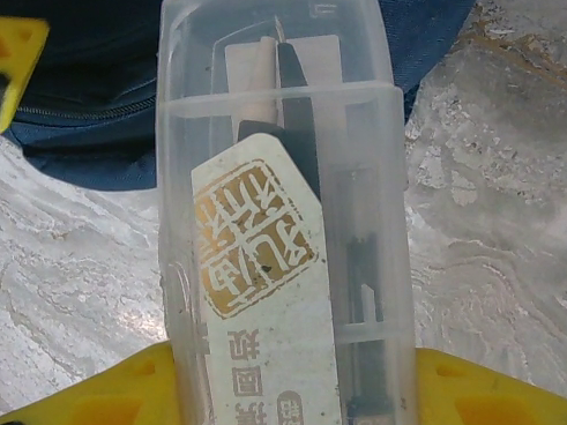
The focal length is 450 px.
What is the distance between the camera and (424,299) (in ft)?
0.719

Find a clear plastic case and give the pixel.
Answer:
[270, 215]

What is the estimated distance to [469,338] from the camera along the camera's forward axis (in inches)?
8.44

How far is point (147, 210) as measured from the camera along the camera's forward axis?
25.8 cm

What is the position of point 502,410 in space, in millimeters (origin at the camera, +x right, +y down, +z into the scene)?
(35, 32, 72)

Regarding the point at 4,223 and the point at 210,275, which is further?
the point at 4,223

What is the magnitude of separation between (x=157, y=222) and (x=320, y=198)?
0.189 metres

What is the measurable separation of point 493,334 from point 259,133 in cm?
18.0

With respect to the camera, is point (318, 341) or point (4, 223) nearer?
point (318, 341)

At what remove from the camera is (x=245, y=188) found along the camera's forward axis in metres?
0.082

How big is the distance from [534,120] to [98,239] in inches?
9.43

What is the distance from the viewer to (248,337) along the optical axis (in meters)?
0.082

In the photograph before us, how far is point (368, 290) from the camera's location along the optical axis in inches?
3.38

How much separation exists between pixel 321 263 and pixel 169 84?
4.8cm

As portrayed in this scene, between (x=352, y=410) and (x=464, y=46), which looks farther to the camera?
(x=464, y=46)

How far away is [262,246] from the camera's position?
0.082m

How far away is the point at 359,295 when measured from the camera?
0.085 metres

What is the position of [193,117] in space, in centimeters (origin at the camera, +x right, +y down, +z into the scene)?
(-1.7, -1.8, 8.6)
